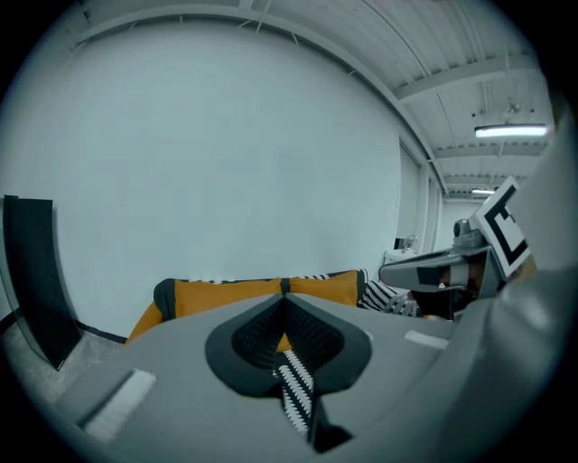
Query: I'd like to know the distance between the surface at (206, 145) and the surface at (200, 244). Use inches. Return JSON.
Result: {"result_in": 21.1}
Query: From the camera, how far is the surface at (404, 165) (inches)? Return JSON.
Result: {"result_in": 70.8}
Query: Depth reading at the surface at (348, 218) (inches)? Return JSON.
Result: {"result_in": 41.6}
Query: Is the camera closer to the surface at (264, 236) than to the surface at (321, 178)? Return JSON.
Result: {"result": true}
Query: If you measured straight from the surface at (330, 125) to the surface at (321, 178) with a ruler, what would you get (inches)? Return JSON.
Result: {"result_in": 18.8}
